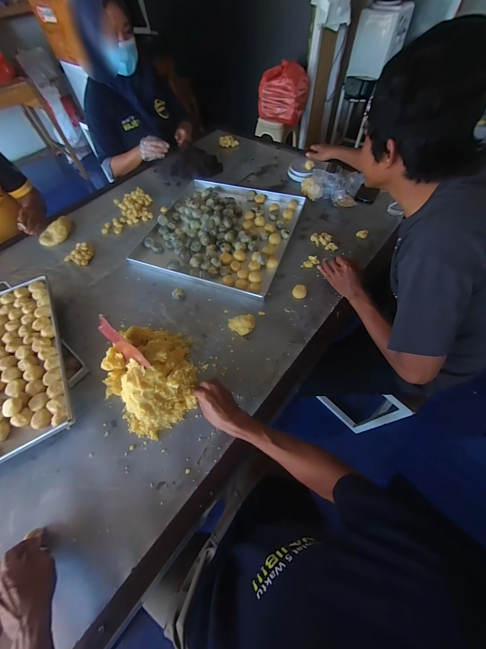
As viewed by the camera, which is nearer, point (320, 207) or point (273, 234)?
point (273, 234)

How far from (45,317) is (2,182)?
78.4 centimetres

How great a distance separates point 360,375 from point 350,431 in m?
0.28

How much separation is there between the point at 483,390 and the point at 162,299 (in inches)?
60.53

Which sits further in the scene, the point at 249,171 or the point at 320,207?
the point at 249,171

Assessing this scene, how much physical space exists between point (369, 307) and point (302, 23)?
2.28m

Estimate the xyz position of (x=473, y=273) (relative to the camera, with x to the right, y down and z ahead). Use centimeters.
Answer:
(38.0, -8.4, 39.1)

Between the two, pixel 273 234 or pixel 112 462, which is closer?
pixel 112 462

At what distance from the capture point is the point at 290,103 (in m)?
1.75

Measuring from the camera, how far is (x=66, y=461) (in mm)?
529

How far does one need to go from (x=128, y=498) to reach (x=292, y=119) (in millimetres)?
2450

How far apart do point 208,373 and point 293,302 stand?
32.3cm

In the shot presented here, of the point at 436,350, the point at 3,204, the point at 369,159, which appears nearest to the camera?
the point at 436,350

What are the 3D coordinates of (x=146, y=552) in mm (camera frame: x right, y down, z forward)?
(-177, 419, 438)

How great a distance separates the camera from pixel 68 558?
0.43 m

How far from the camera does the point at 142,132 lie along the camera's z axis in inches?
45.17

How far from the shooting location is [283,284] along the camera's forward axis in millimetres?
749

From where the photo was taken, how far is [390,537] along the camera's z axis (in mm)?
1153

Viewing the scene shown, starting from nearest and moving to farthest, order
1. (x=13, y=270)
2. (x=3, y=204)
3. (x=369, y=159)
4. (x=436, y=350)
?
(x=436, y=350) < (x=369, y=159) < (x=13, y=270) < (x=3, y=204)

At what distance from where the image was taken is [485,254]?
0.38 metres

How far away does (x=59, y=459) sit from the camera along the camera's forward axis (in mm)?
530

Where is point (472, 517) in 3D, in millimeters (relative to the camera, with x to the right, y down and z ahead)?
(1209, 1016, 1254)

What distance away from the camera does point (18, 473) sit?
51.4 centimetres
